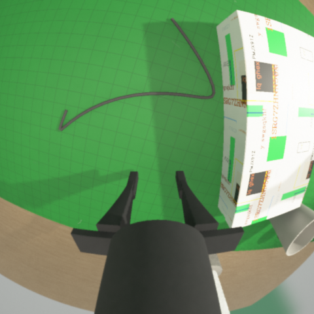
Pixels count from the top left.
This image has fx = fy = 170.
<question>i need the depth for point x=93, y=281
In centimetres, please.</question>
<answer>176.1 centimetres</answer>
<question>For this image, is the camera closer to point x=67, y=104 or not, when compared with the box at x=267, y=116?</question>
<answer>no</answer>
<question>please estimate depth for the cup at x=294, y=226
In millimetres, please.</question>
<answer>178 millimetres</answer>
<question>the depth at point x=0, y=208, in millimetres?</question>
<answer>1244 millimetres</answer>
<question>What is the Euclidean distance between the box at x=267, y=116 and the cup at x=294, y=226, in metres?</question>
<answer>0.183 metres</answer>
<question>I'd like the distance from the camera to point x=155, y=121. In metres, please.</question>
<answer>0.185 metres</answer>
